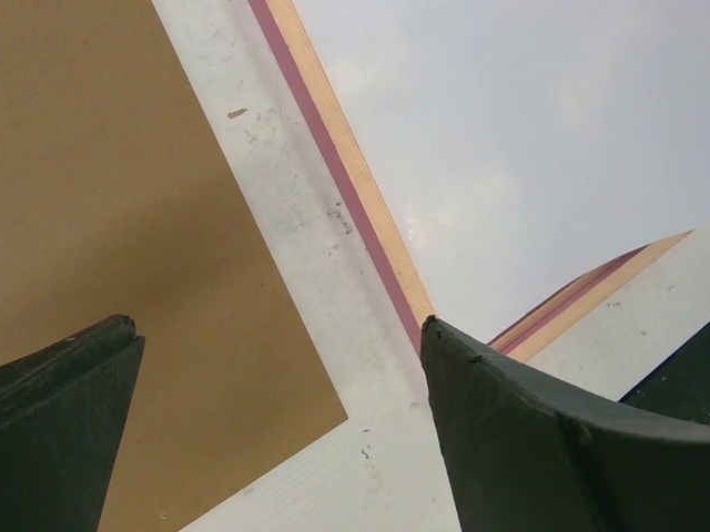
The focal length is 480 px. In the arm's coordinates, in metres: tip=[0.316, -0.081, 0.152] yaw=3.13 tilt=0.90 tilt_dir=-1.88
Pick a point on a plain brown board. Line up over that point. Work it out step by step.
Plain brown board: pixel (36, 207)
Where the gripper would land: (203, 291)
Error right in the image ≈ -0.090 m
Error up in the image ≈ 0.046 m
Image right, in the arm's axes = (cos(yaw), sin(yaw)) = (cos(3.13), sin(3.13)) = (-1.000, 0.012)
Image up, in the arm's axes = (-sin(yaw), cos(yaw)) = (-0.012, -1.000)
Move = error right · image right + error up · image up = -0.090 · (-1.000, 0.012) + 0.046 · (-0.012, -1.000) = (0.089, -0.047) m
Target = tip + move = (0.316, -0.081) + (0.089, -0.047) = (0.405, -0.128) m
Distance to move = √(0.089² + (-0.047)²) = 0.101 m
Already lined up (within 0.02 m)? 0.101 ≥ 0.02, so no
